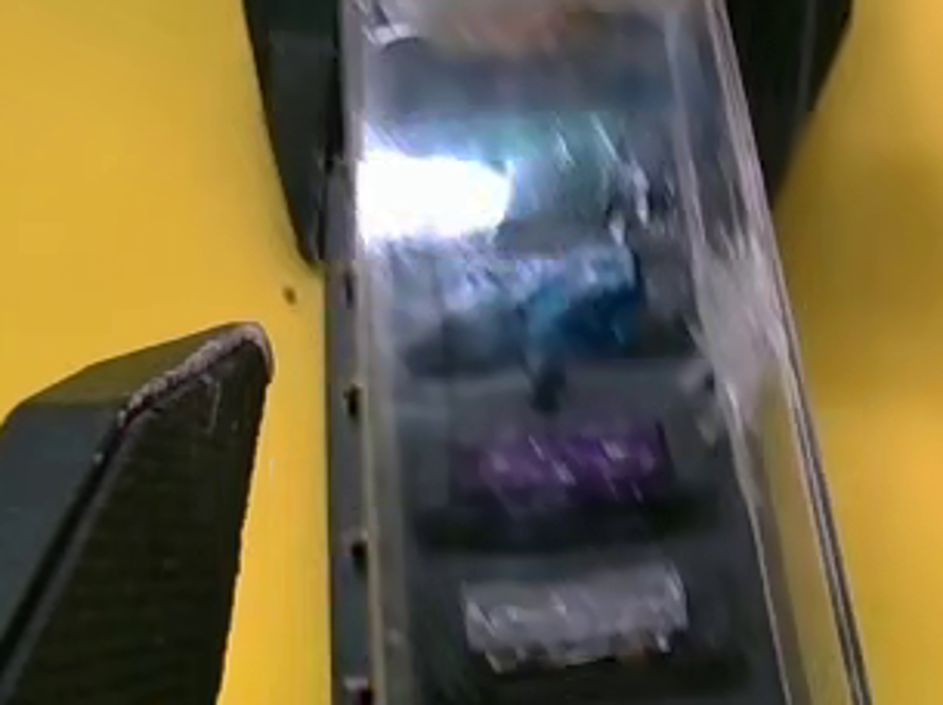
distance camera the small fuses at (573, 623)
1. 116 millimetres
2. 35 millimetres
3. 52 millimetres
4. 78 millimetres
1
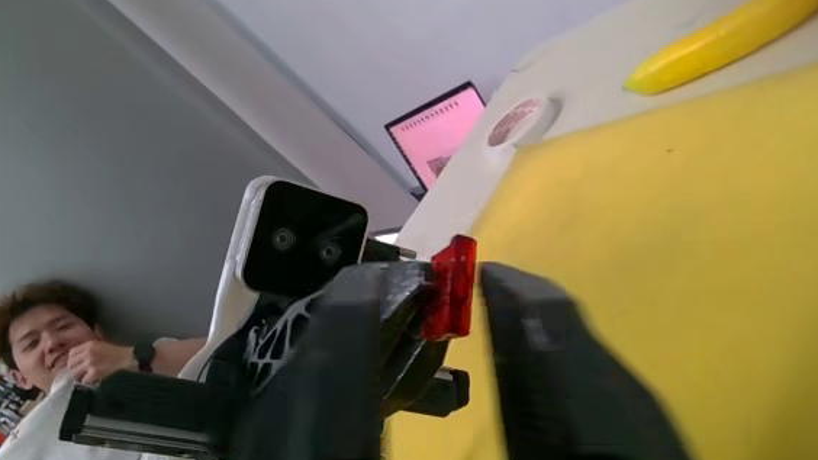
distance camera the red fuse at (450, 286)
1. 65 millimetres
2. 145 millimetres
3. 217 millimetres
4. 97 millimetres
4
